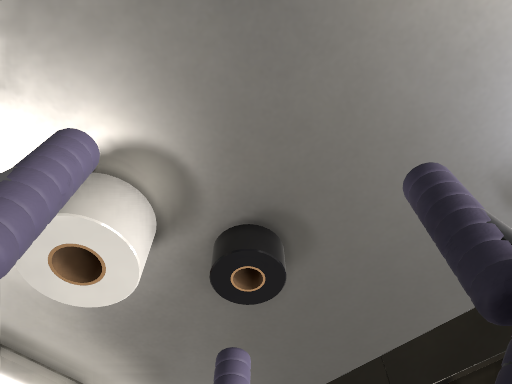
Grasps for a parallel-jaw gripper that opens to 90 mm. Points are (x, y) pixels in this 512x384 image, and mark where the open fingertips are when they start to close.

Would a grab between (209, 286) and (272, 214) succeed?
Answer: Yes

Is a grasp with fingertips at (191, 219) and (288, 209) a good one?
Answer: No

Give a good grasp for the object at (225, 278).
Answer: [[198, 257], [297, 258]]

